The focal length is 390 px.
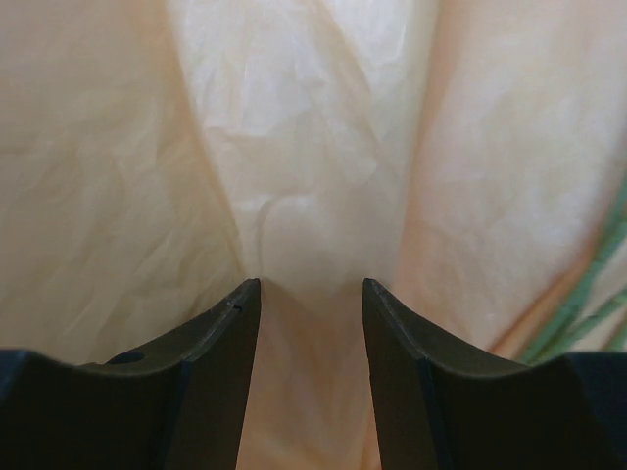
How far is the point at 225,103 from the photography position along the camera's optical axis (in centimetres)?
14.9

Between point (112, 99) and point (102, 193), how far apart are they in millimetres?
39

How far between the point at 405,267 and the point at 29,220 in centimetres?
14.6

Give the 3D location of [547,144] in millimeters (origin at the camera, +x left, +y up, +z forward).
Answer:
(-99, 40, 161)

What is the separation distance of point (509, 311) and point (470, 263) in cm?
2.5

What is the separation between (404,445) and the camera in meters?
0.08

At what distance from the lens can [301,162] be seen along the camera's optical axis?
5.93 inches

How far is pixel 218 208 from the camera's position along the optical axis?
0.510 feet

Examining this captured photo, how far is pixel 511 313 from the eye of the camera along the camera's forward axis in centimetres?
15.5

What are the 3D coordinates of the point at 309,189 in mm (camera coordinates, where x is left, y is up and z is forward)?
(2, 20, 152)

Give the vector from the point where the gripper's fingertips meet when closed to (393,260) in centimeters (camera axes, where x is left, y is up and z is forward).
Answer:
(-3.4, 1.0, 0.9)

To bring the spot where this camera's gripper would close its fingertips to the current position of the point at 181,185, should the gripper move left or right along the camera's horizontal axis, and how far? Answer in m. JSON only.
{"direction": "left", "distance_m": 0.052}

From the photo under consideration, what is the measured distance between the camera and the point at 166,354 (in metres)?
0.08

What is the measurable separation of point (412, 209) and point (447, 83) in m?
0.06

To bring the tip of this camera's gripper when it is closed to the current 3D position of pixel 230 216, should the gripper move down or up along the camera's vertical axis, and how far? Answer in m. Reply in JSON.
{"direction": "up", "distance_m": 0.028}

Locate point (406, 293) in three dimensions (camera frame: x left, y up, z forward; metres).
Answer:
(-0.038, -0.022, 0.160)

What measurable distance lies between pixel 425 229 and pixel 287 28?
97 mm

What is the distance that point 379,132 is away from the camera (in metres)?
0.15

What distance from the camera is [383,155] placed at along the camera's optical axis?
0.505 ft

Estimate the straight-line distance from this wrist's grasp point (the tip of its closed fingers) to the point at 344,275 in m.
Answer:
0.02

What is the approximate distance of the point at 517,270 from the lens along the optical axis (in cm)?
15.5

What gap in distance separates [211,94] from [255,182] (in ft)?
0.13
